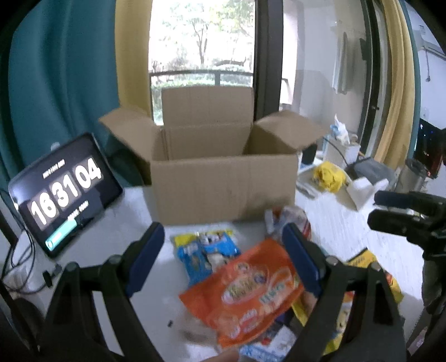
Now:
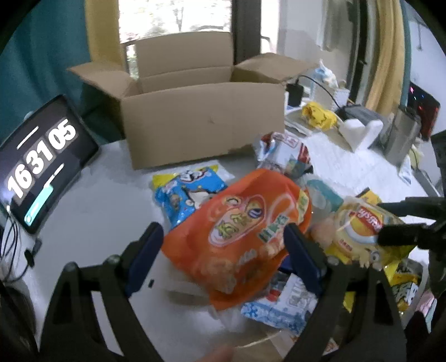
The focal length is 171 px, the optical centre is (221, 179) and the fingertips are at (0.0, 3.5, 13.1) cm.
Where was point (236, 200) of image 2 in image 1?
[246, 267]
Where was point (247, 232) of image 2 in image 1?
[251, 295]
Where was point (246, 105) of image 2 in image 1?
[262, 178]
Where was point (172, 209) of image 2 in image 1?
[192, 268]
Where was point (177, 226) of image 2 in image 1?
[196, 285]
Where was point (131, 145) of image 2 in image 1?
[158, 205]
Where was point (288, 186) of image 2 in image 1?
[288, 260]
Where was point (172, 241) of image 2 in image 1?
[191, 295]
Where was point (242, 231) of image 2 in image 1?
[247, 294]
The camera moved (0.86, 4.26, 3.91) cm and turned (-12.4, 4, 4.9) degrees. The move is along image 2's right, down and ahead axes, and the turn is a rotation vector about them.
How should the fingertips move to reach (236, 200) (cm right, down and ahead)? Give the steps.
Same point in image 1: (246, 267)
Lens distortion: too large to triangulate
Estimated depth ~ 17.7 cm
Right of the camera = (x - centre x) * depth / focal length = (236 - 221) * 17.7 / 171 = 1.6 cm
Down from the camera = (y - centre y) * depth / focal length = (200 - 179) * 17.7 / 171 = 2.2 cm
Offset = (right, down, depth) - fingertips = (1.6, 2.2, 17.7) - (0.0, 3.5, 13.1) = (1.6, -1.3, 4.6) cm
Would the fingertips close on that exact spot? no
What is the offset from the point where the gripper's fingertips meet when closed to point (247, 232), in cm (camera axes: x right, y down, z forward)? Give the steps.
Same point in image 1: (251, 295)
Lens distortion: too large to triangulate
Estimated depth ~ 13.9 cm
Right of the camera ~ 2.2 cm
Down from the camera ~ 4.5 cm
Offset = (right, down, depth) - fingertips = (2.2, 4.5, 13.9) - (0.0, 3.5, 13.1) = (2.2, 1.0, 0.8) cm
Would the fingertips close on that exact spot? maybe
